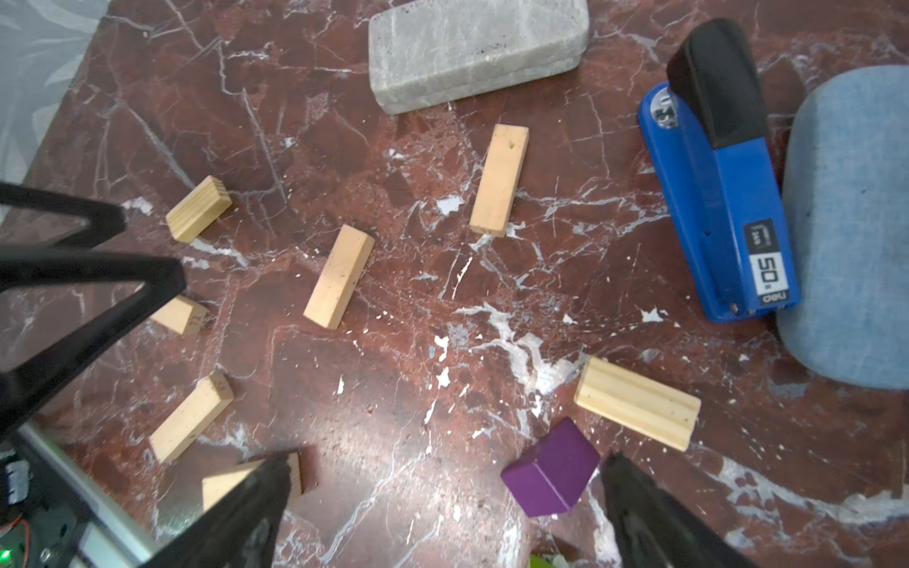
Where does the blue stapler lie, in m, relative to the point between the gripper's closed fingertips? Use camera axes x right, y down, z forward. (0.137, -0.134, 0.072)
